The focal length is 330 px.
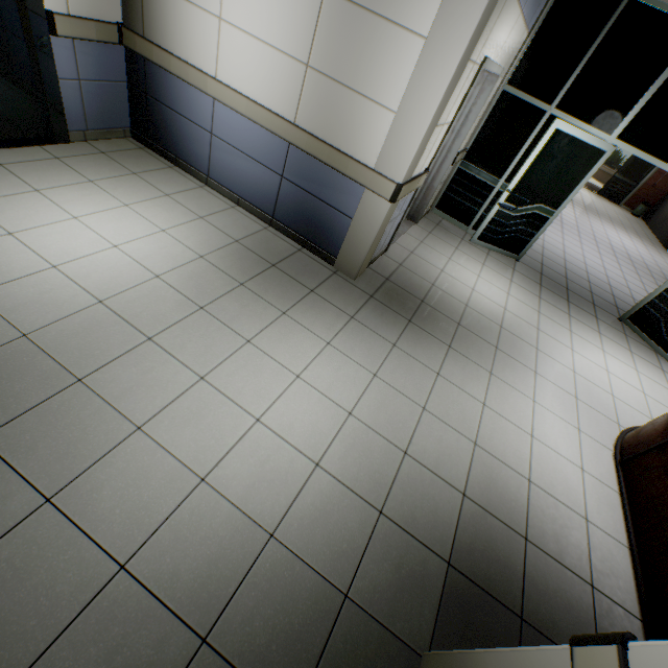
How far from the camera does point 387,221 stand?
11.6 ft

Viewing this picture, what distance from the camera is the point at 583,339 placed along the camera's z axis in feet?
15.7

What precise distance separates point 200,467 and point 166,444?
0.25m

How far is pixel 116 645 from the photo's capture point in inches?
55.0

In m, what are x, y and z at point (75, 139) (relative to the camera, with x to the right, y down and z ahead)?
(-2.96, -2.23, 3.83)

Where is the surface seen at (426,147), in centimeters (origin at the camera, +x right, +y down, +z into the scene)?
(89, -179, 322)

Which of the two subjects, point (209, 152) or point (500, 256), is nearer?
point (209, 152)

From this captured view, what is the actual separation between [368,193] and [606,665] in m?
3.28

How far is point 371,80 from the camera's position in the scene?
278cm

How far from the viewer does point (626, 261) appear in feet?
28.4

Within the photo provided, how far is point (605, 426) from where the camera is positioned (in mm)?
3561

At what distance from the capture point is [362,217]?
11.1 ft

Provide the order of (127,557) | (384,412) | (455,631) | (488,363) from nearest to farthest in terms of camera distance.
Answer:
(127,557), (455,631), (384,412), (488,363)

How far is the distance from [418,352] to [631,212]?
17267 millimetres

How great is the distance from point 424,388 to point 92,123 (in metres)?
4.76

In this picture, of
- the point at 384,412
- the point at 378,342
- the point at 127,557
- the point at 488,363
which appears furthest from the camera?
the point at 488,363

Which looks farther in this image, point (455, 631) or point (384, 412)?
point (384, 412)

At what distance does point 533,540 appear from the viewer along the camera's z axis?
237 cm

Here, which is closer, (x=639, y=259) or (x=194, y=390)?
(x=194, y=390)

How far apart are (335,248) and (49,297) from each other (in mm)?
2568

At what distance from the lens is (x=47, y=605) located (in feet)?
4.62

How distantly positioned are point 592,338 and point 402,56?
4557 millimetres

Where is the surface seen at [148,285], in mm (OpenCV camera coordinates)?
(-1537, -403, 2771)
